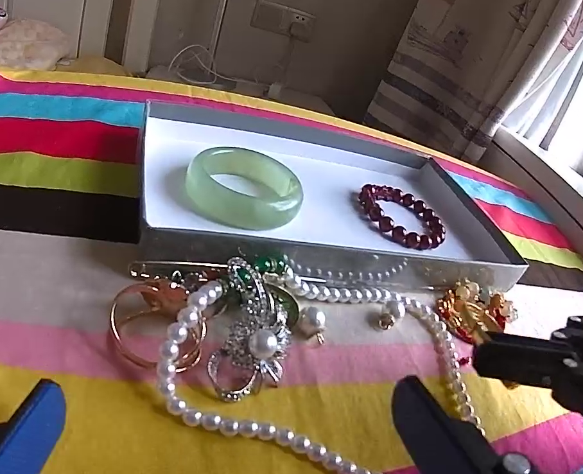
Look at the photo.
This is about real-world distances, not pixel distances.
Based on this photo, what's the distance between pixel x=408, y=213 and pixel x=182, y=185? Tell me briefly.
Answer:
Around 19.6 cm.
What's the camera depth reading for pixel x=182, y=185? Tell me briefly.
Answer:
About 25.4 cm from the camera.
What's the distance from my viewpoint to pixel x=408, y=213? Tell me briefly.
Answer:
About 34.0 cm.
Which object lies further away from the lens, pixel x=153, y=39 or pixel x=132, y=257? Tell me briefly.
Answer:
Pixel x=153, y=39 sits farther back.
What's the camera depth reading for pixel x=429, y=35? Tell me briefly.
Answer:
Pixel x=429, y=35 sits about 80.9 cm away.
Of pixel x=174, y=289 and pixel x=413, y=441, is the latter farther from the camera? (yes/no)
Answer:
No.
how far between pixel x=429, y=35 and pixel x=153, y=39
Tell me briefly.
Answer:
Around 72.0 cm, point to point.
